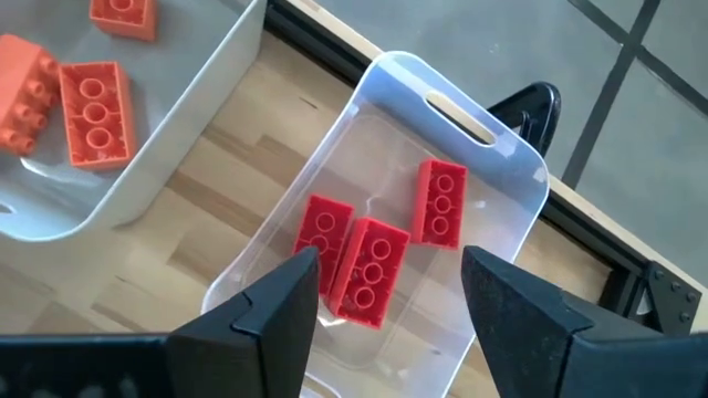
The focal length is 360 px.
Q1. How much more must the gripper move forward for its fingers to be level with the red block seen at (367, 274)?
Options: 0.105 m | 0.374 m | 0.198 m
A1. 0.105 m

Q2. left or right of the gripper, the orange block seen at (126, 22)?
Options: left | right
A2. left

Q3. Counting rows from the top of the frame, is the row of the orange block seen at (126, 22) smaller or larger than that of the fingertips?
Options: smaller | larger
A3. smaller

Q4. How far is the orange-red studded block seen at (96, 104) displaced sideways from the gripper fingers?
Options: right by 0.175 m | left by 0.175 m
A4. left by 0.175 m

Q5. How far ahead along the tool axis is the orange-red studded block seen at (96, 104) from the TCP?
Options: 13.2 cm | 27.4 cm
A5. 13.2 cm

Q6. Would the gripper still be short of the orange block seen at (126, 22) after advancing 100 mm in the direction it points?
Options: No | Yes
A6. Yes

